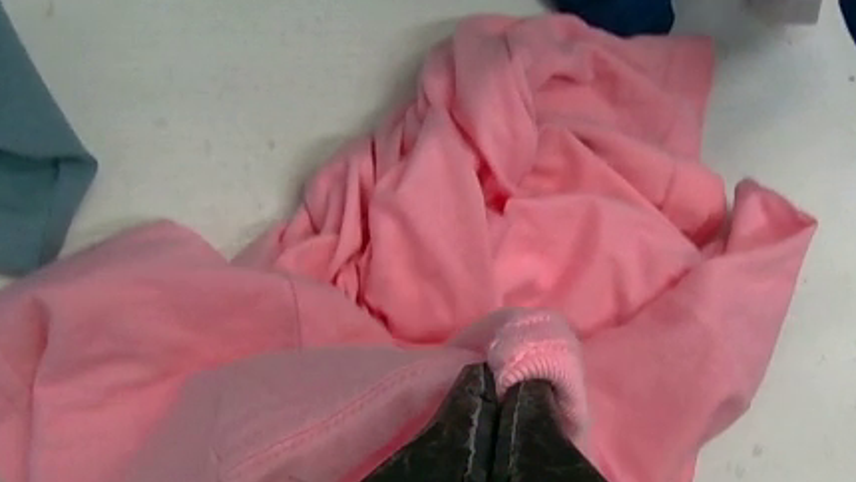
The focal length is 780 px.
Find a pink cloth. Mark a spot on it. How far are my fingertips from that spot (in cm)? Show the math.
Where the fingertips would meet: at (508, 386), depth ≈ 14.9 cm
Pink cloth: at (532, 222), depth ≈ 32.2 cm
Forward = object depth − fingertip depth = 32.2 − 14.9 = 17.3 cm
Right of the fingertips ≈ 0.4 cm
Down from the fingertips ≈ -4.8 cm
Straight-line distance = √(forward² + right² + down²) = √(17.3² + 0.4² + (-4.8)²) = 18.0 cm
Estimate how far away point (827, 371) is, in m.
0.438
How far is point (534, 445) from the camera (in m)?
0.102
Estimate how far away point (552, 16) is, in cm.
36.2
